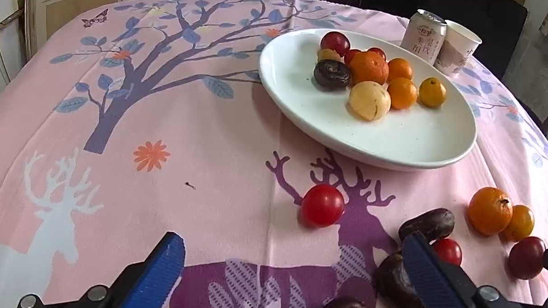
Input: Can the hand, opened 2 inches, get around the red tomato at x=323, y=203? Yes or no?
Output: Yes.
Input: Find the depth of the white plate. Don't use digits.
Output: Eleven inches.
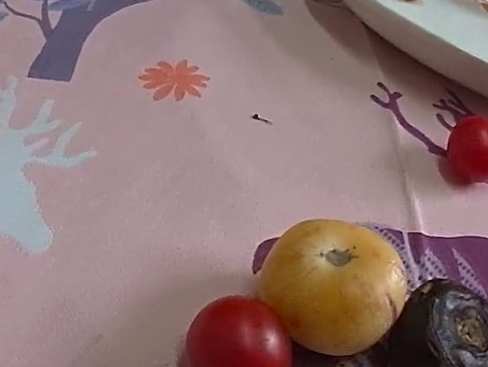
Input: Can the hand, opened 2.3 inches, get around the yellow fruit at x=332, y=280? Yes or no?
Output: Yes.
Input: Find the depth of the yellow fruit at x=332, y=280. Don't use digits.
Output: Five inches.
